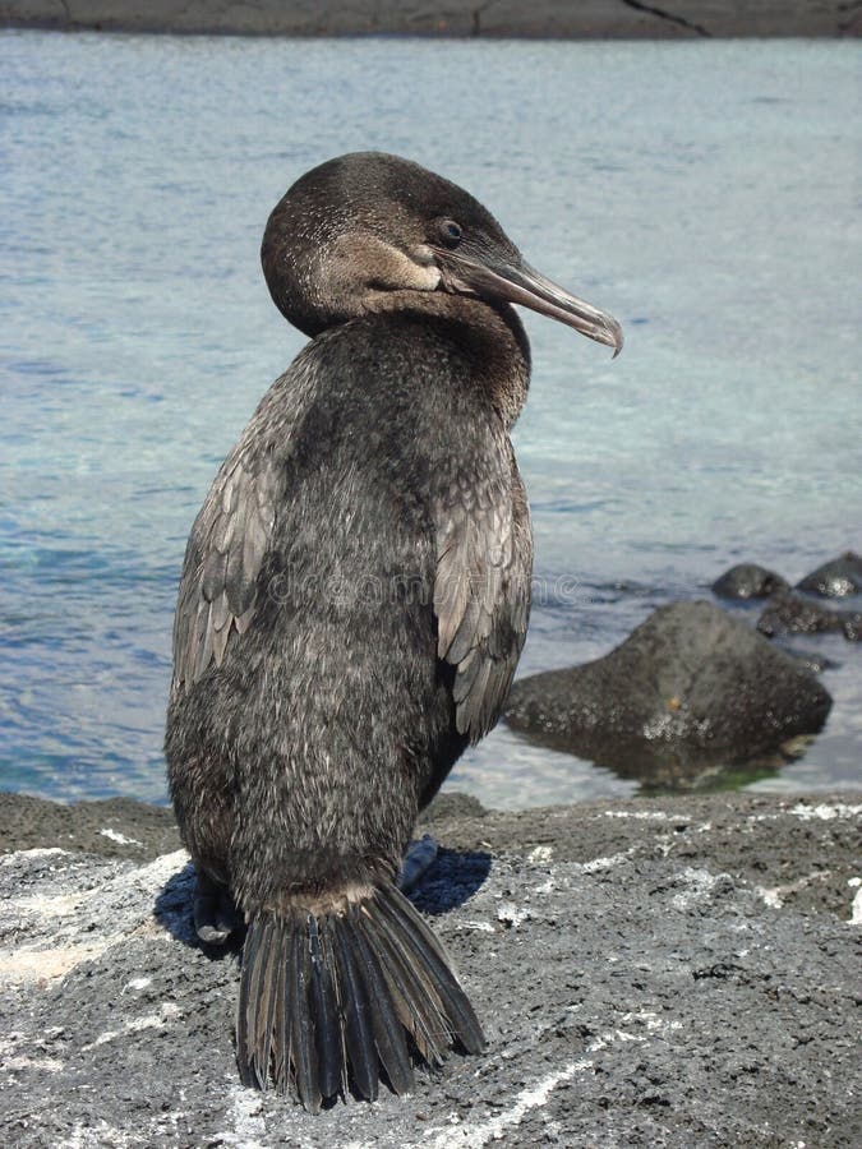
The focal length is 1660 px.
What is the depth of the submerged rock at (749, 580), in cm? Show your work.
Edge pixels: (710, 586), (785, 580)
Actual span ≈ 38.8 cm
Apparent span = √((785 - 710)² + (586 - 580)²) = 75 px
Depth = focal length · actual span / apparent span = 1660 · 38.8 / 75 = 858.8 cm
